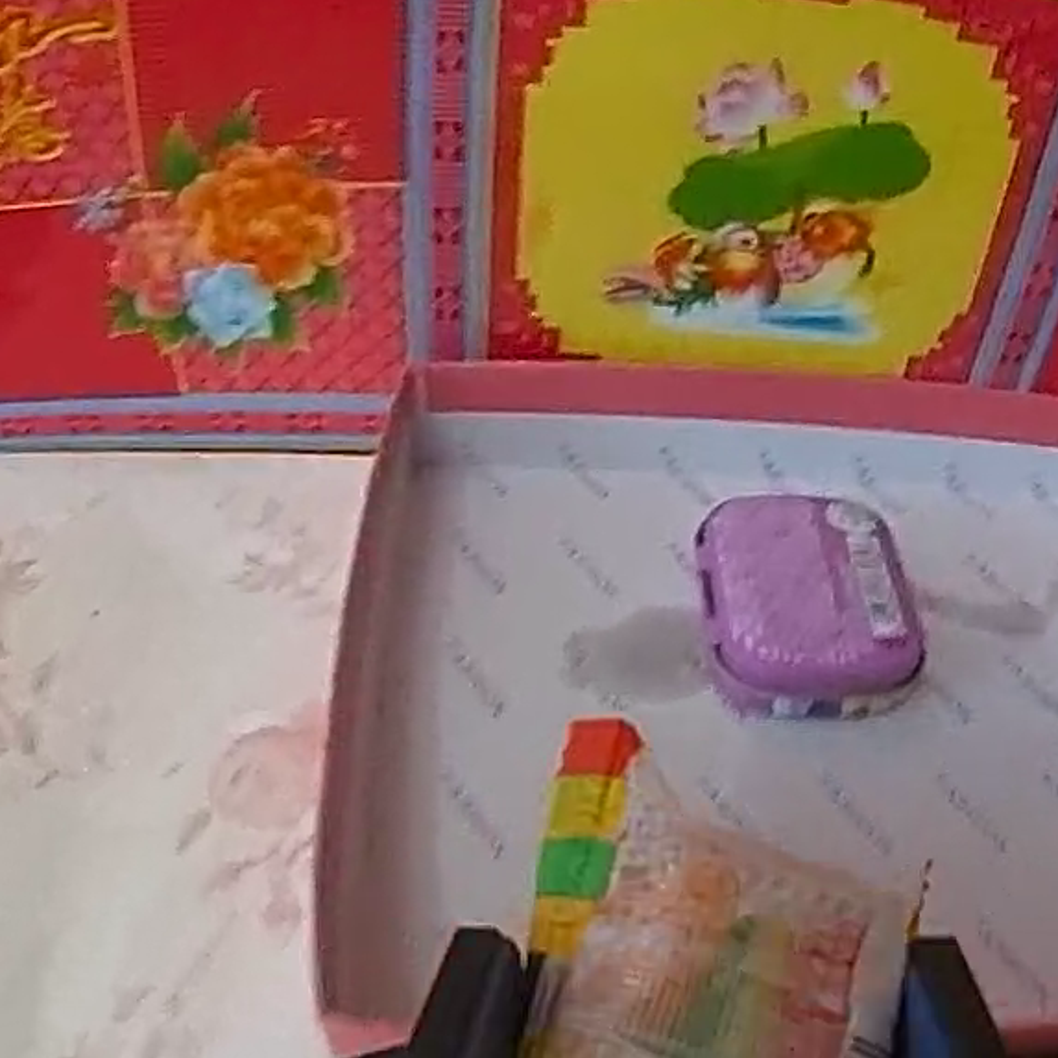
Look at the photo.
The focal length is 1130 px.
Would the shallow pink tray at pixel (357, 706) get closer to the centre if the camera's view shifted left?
yes
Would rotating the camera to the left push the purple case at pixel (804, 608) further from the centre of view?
yes
